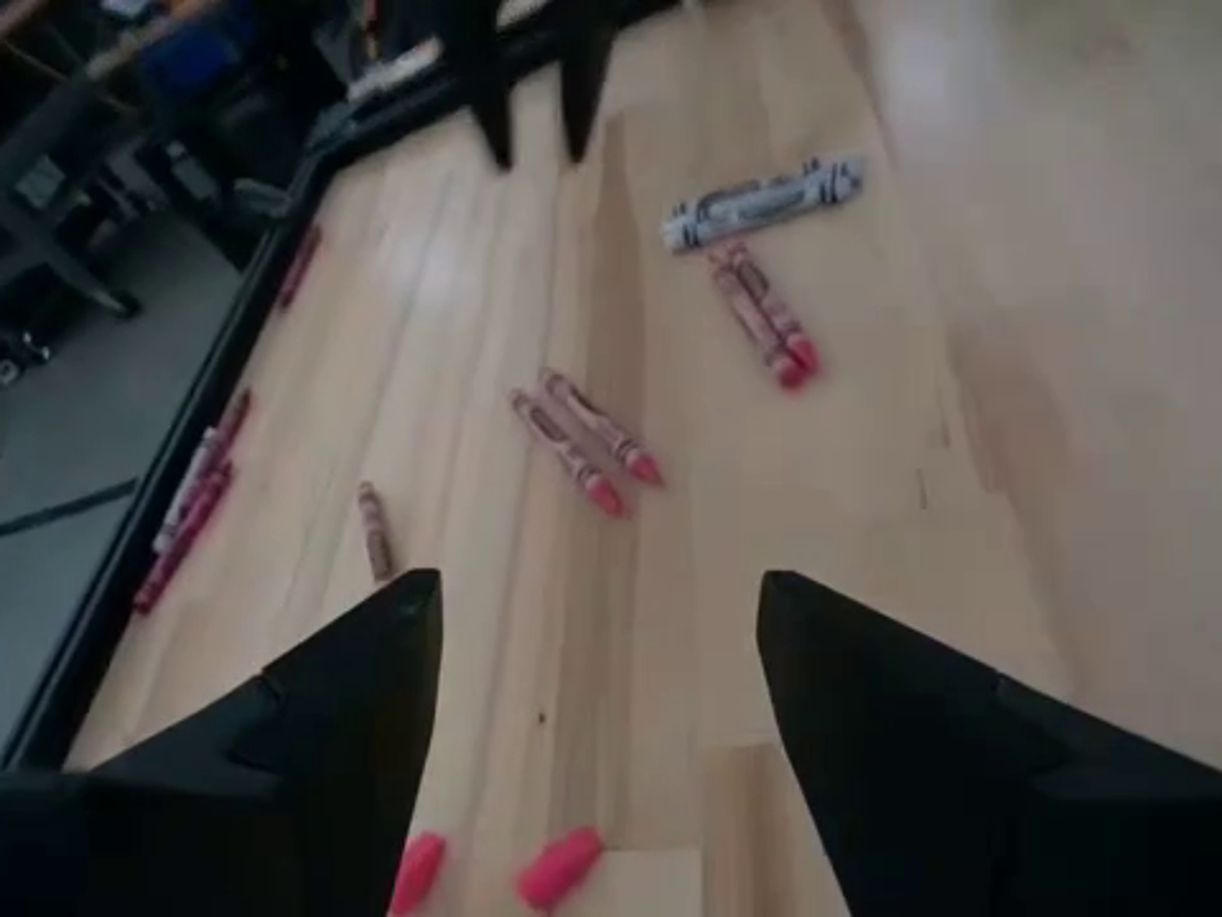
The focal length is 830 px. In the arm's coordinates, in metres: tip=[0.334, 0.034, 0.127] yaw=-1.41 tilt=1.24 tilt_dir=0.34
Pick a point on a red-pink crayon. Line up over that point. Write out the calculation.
Red-pink crayon: at (630, 454)
Going straight down, the gripper lands: below the picture
Gap right in the picture ≈ -0.034 m
Gap up in the picture ≈ 0.161 m
Picture right, in the arm's axes = (cos(yaw), sin(yaw)) = (cos(-1.41), sin(-1.41)) = (0.160, -0.987)
Picture up, in the arm's axes = (-sin(yaw), cos(yaw)) = (0.987, 0.160)
Move = gap right * picture right + gap up * picture up = -0.034 * (0.160, -0.987) + 0.161 * (0.987, 0.160) = (0.153, 0.059) m
Target = tip + move = (0.334, 0.034) + (0.153, 0.059) = (0.487, 0.093) m
Distance to move = sqrt(0.153^2 + 0.059^2) = 0.164 m
Already lined up (within 0.02 m)? 0.164 >= 0.02, so no
